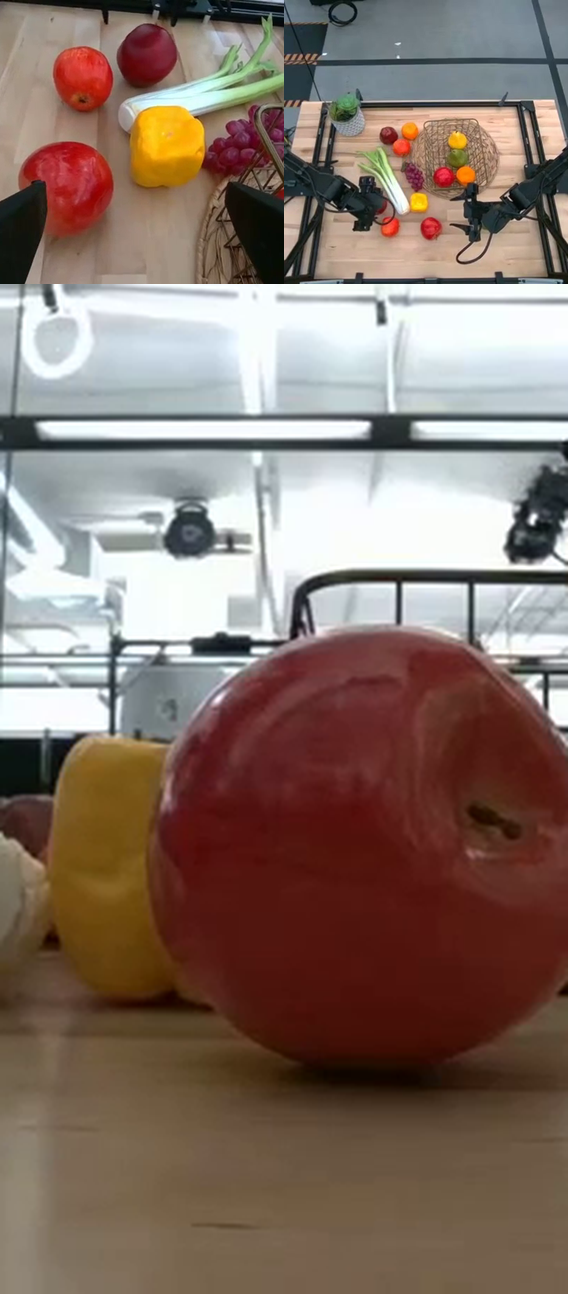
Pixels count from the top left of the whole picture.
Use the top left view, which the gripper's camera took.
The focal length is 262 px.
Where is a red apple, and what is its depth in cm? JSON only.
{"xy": [66, 185], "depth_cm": 20.3}
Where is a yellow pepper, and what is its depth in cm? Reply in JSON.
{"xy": [166, 146], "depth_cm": 23.2}
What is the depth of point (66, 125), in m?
0.324
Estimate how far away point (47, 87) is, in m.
0.364
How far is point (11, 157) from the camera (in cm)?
28.8
